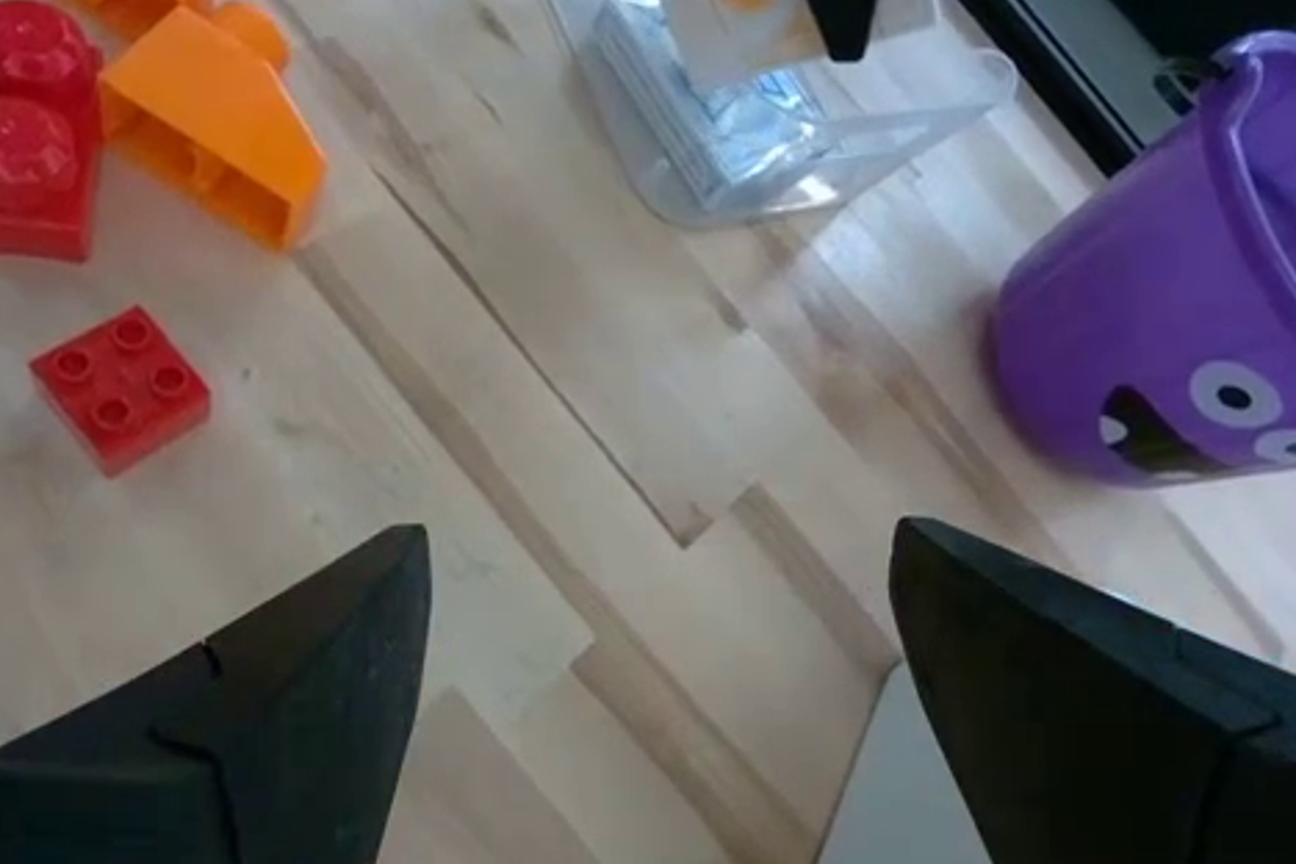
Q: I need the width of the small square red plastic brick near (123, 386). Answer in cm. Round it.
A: 3
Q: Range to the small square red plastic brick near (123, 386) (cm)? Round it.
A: 23
